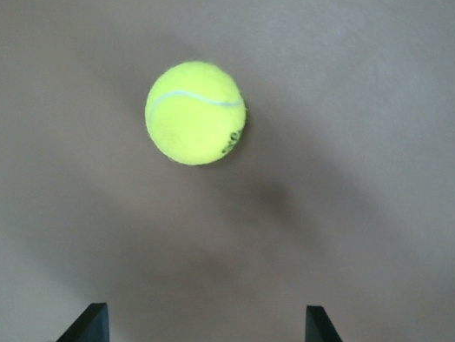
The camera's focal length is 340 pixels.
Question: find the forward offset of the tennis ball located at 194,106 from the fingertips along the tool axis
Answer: 4.8 cm

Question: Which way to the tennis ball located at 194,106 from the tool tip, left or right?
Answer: left

